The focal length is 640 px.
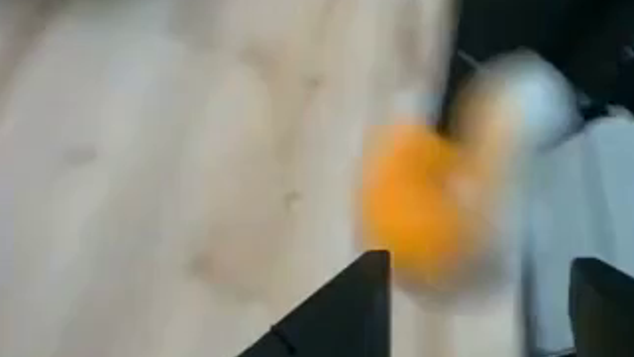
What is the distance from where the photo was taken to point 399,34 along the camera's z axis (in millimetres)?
485

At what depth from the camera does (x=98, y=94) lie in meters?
0.31

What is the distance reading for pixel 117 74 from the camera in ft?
1.05

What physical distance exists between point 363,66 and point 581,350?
0.36 meters

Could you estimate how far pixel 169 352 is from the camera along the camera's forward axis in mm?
274

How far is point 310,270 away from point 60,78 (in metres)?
0.14

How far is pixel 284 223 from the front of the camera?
339 millimetres

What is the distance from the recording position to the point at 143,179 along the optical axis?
0.30 m

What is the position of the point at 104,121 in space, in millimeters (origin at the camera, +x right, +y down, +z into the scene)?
(-92, -25, 304)

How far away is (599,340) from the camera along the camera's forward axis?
8.7 centimetres

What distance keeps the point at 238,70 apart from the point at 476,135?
25.7 centimetres

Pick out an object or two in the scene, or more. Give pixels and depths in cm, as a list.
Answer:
- orange mini donut (430,205): 13.3 cm

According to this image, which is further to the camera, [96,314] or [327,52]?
[327,52]

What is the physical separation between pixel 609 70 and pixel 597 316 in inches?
2.45

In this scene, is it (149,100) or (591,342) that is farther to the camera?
(149,100)

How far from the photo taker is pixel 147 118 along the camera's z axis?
318 millimetres

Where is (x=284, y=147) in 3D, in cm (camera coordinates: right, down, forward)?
(-1.6, -1.7, 36.3)

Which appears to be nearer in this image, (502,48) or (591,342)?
(591,342)
